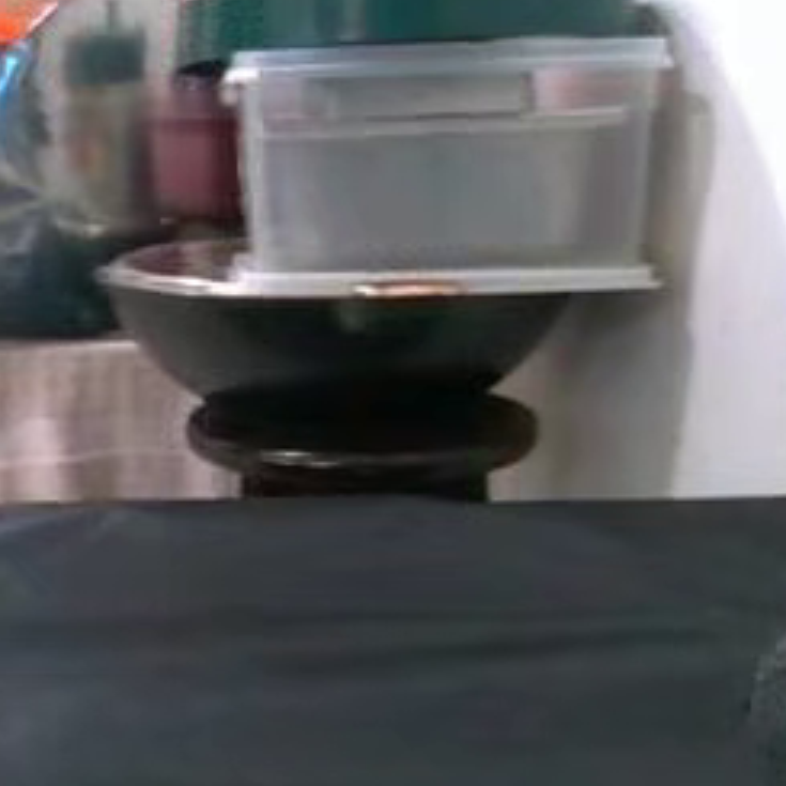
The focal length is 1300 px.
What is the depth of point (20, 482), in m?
1.26
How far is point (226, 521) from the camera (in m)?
0.71
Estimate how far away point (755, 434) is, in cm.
80.8
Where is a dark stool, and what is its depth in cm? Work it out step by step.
Position in the image: (431, 447)
Opposite edges: (194, 447), (530, 447)
Size in the image = 530 − 194 = 336 px
True size ≈ 23.7 cm
Distance = focal length × true size ÷ size in the image = 1300 × 23.7 ÷ 336 = 91.7 cm
